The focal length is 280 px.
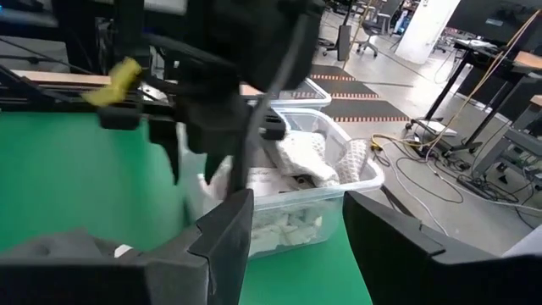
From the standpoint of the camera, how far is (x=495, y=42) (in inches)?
91.13

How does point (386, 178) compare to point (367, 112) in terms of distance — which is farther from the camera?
point (367, 112)

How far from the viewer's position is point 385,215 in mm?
81

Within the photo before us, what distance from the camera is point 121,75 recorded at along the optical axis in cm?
24.6

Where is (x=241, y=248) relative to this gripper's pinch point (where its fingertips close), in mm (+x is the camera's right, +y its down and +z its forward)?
(-21, 11, -23)

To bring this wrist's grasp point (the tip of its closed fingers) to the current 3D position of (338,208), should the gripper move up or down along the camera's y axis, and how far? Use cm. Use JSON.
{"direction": "down", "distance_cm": 5.4}

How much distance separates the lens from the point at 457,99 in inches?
116.89

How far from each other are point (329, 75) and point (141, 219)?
3895mm

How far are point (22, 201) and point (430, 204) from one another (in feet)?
7.50

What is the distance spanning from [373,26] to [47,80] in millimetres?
5659

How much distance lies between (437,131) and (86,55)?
9.876 ft

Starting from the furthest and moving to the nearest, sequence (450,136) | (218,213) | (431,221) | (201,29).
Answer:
(450,136), (431,221), (201,29), (218,213)

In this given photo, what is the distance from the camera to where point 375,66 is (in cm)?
489.1

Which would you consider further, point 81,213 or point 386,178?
point 386,178

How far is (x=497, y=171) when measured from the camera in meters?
2.58

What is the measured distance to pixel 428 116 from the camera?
303.3 cm

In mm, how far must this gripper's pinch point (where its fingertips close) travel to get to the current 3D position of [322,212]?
256

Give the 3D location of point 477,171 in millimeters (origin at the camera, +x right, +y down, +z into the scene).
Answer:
(1880, 169, 2535)

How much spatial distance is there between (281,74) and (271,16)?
0.04 meters

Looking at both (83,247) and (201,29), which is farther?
(83,247)

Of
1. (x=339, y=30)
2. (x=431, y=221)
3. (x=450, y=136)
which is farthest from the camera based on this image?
(x=339, y=30)

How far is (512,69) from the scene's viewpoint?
87.51 inches

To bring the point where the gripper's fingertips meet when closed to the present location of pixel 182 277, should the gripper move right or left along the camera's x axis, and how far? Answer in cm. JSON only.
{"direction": "left", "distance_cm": 2.6}

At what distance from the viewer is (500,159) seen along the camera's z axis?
247.2cm

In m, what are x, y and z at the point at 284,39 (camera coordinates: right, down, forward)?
(0.006, -0.077, 0.185)

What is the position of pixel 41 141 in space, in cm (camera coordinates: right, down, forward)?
(-39.2, -1.9, 45.8)

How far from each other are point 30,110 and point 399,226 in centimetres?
66.6
